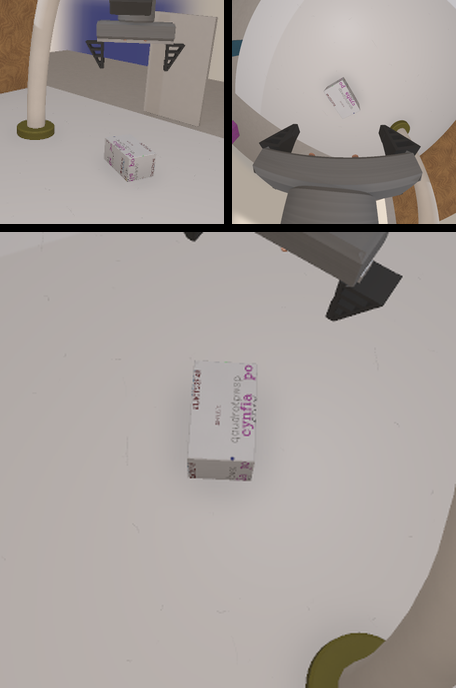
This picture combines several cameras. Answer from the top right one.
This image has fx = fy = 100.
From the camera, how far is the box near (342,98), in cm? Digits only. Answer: 27.7
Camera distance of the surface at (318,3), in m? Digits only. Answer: 0.180
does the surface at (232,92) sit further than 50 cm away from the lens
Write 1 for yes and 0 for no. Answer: 1
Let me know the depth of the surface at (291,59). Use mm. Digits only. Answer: 271
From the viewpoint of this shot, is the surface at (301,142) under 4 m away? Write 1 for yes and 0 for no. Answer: 1
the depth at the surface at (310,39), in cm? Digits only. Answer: 24.3
